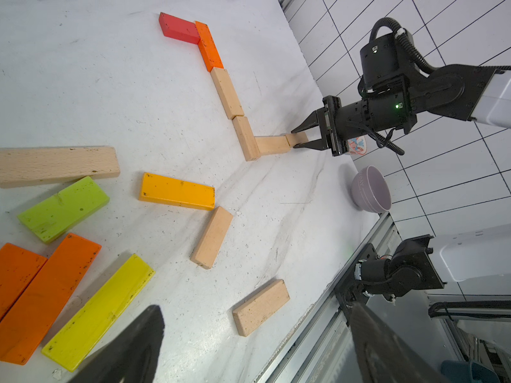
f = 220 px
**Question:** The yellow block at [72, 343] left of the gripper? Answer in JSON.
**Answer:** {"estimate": true}

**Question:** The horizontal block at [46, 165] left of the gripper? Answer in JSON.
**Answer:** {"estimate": true}

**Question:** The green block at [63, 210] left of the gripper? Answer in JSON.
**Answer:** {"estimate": true}

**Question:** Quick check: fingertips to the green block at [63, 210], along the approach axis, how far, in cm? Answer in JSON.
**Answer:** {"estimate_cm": 10.5}

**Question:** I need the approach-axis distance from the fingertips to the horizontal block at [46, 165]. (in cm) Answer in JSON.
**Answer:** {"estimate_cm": 12.4}

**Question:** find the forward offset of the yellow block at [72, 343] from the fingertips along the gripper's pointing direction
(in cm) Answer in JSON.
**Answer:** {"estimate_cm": 4.1}

